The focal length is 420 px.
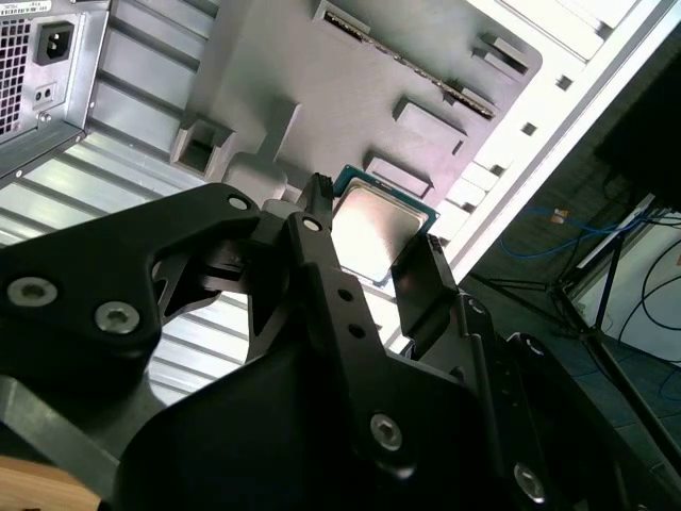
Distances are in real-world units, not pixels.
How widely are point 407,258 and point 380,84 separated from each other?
194 mm

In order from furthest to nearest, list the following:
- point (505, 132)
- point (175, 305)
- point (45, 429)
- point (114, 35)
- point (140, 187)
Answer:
point (140, 187)
point (505, 132)
point (114, 35)
point (175, 305)
point (45, 429)

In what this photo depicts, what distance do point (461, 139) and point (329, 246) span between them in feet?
0.819

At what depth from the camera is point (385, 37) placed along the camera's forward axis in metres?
0.294

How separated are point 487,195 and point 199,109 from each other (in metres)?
0.249

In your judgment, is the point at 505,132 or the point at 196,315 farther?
the point at 196,315

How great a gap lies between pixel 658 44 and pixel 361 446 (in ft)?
1.240

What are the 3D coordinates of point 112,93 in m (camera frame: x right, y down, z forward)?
(-0.174, -0.122, 0.319)

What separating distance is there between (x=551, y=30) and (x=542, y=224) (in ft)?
3.850

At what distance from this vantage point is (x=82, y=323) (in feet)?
0.201

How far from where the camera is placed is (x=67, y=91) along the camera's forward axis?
0.305m

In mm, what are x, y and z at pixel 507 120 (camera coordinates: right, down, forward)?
(133, -105, 331)

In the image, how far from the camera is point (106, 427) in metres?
0.061

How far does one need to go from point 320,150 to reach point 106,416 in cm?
29.6

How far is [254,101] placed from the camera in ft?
1.042

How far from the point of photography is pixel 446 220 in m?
0.381

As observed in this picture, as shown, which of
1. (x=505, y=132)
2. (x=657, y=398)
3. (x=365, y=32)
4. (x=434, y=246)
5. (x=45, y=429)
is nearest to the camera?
(x=45, y=429)

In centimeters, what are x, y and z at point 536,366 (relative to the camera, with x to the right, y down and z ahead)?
(5.1, 2.9, 10.8)

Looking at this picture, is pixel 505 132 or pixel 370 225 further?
pixel 505 132

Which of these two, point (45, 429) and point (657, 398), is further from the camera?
point (657, 398)

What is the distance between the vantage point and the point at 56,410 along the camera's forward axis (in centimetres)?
6.0

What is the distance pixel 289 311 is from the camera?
0.096 metres

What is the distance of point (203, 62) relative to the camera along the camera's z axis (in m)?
0.303
